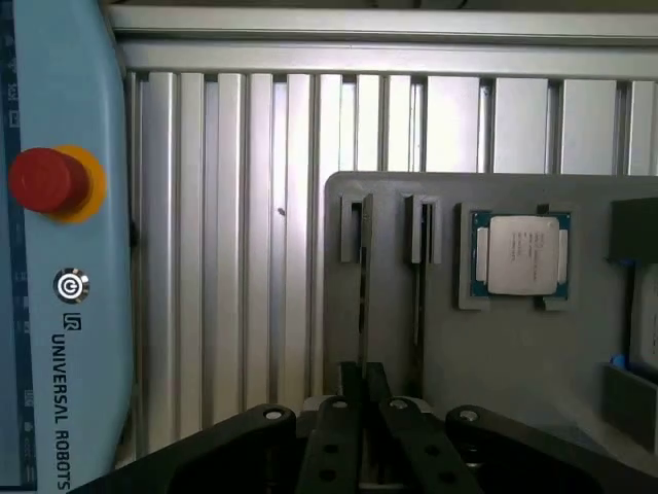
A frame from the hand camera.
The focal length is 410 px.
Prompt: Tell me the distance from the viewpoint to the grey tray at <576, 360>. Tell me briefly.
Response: Roughly 228 millimeters from the viewpoint.

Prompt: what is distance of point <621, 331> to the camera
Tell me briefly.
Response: Maybe 227 millimeters.

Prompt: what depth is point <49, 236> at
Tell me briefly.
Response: Estimated at 195 millimeters.

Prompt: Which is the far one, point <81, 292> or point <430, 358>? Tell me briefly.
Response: I think point <430, 358>.

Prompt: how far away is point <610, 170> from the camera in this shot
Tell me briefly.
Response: Roughly 232 millimeters from the viewpoint.

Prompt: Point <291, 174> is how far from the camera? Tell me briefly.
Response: Around 237 millimeters.

